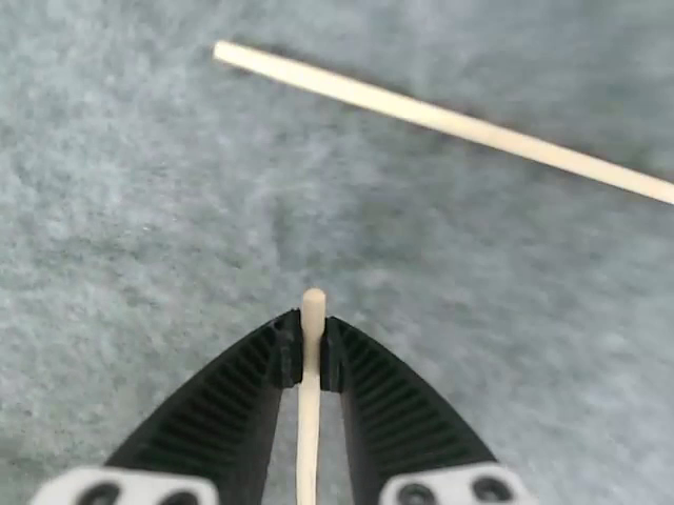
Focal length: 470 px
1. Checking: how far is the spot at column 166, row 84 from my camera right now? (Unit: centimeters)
12.8 centimeters from the camera.
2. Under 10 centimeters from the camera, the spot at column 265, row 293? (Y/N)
N
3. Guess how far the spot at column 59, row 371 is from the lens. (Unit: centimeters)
The depth is 15.7 centimeters.
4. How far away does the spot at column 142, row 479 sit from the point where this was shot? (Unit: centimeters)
Somewhere near 7.3 centimeters.
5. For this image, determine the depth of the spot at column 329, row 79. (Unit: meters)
Its depth is about 0.126 meters.
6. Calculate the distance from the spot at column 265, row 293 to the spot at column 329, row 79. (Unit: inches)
It's about 2.7 inches.
